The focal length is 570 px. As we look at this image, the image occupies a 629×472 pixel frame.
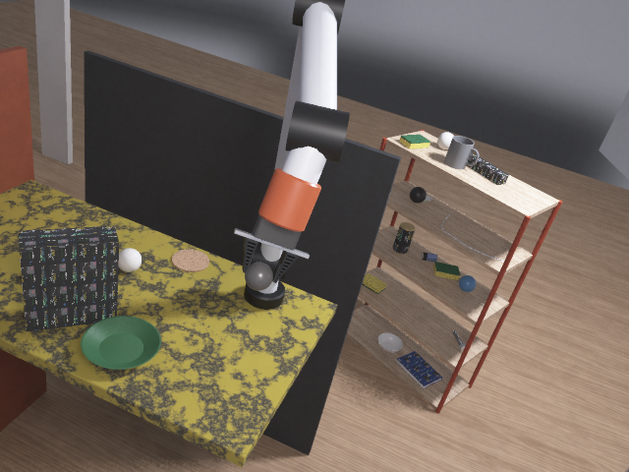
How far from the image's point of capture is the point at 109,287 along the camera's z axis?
1158 mm

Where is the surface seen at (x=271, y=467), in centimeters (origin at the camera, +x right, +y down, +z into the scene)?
(-14.8, 80.2, 198.9)

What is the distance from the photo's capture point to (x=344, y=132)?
79.3 cm

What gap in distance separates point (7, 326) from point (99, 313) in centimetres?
17.3

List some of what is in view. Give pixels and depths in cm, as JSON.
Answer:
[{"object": "plate", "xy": [121, 342], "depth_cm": 115.8}, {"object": "box", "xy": [69, 275], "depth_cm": 110.5}, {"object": "ball", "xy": [258, 276], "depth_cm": 84.0}]

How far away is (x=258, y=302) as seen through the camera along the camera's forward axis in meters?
1.326

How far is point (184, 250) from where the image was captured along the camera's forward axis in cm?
146.7

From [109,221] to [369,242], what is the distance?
0.697 metres

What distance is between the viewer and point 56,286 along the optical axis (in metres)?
1.107

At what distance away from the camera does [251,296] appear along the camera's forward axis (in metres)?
1.330

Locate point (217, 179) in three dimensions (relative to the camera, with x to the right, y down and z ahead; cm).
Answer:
(-28.3, -16.5, 167.7)

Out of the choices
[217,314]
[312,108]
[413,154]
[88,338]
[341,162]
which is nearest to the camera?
[312,108]

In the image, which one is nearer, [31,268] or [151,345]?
[31,268]

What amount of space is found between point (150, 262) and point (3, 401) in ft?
2.909

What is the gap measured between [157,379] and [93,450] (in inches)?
39.75

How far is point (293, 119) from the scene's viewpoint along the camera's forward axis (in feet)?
2.592

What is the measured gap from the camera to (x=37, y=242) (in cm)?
105.6

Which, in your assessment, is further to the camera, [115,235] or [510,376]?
[510,376]
